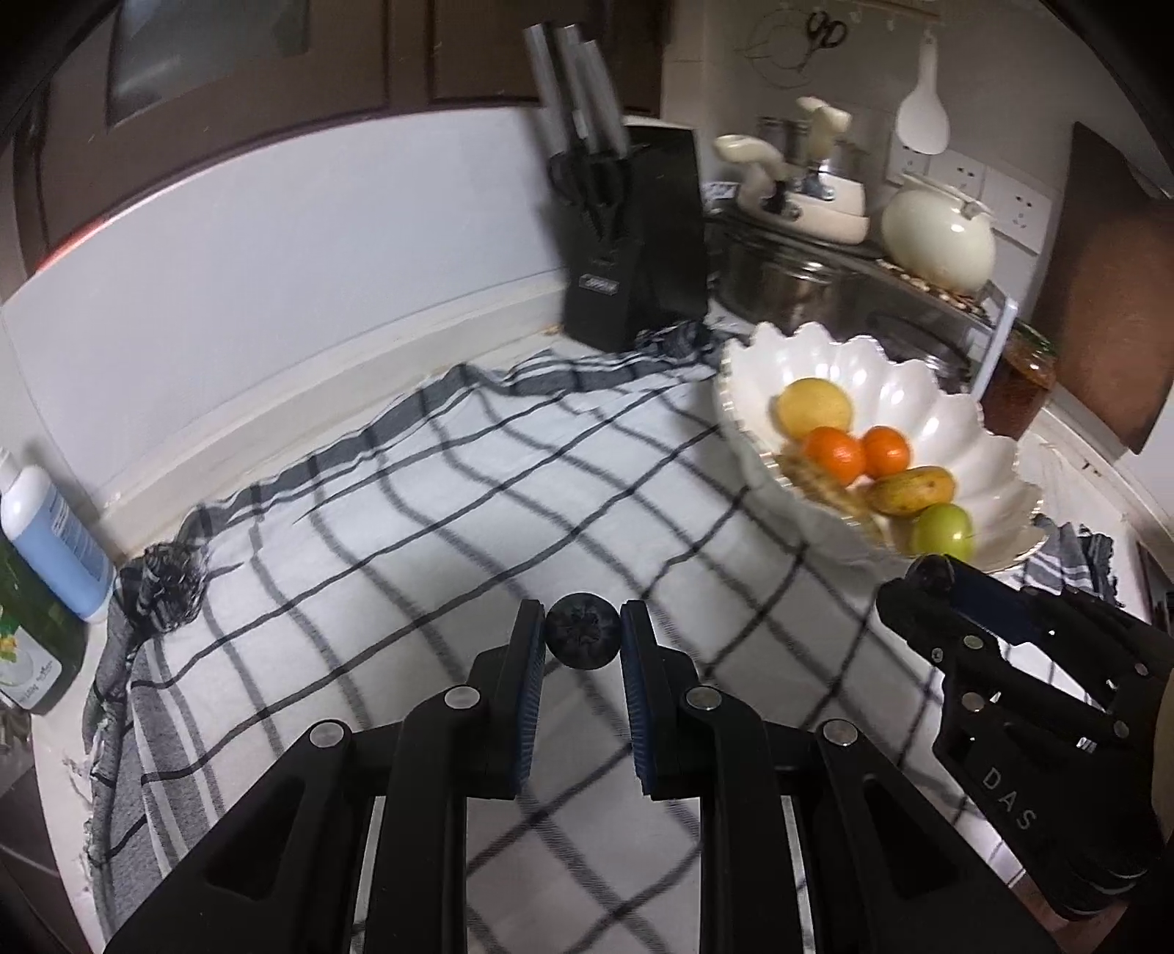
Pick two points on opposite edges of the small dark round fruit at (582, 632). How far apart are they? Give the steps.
Actual span ≈ 2.2 cm
Edges: (582, 592), (582, 670)
Apparent span = 670 - 592 = 78 px
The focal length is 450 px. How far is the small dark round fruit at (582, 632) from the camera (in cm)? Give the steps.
Depth = focal length · actual span / apparent span = 450 · 2.2 / 78 = 12.7 cm
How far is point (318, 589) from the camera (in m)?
0.239
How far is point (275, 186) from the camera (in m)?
0.214
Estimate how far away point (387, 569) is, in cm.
25.2
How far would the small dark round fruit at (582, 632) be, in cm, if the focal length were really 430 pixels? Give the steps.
Depth = focal length · actual span / apparent span = 430 · 2.2 / 78 = 12.1 cm
